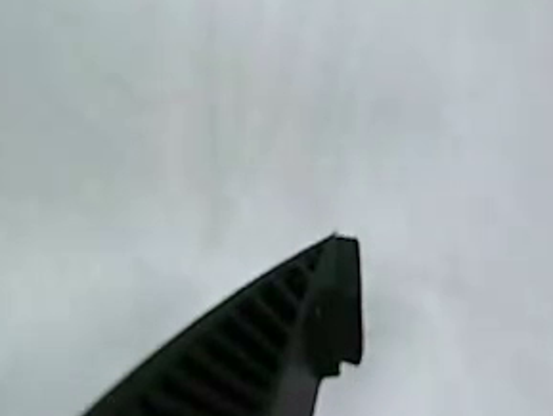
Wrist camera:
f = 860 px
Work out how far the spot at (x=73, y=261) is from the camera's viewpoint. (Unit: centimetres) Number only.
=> 18.6
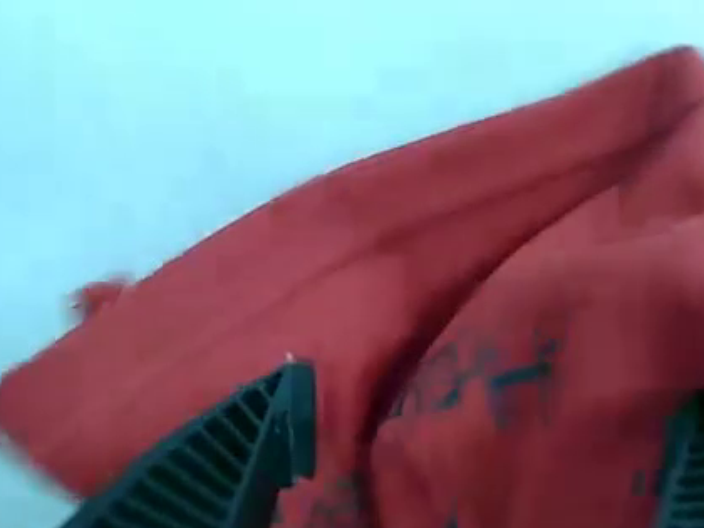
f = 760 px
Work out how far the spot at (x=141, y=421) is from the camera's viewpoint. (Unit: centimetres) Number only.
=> 15.6
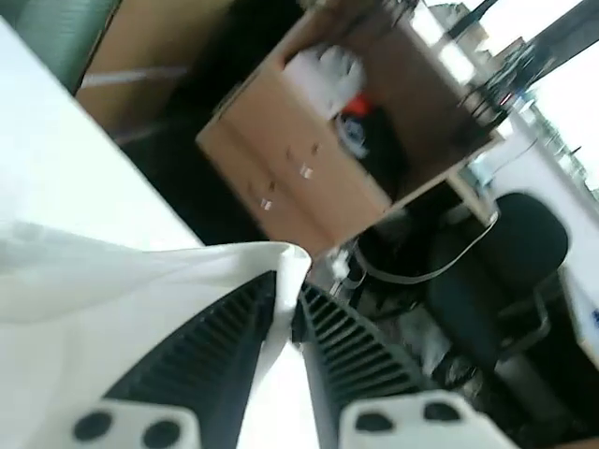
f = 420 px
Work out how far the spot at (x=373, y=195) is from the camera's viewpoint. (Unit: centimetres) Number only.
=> 118.3
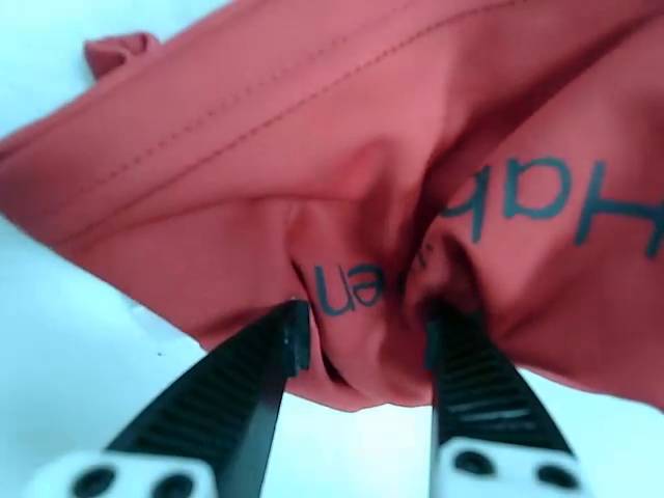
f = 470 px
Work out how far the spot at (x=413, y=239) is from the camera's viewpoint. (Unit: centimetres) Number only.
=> 13.6
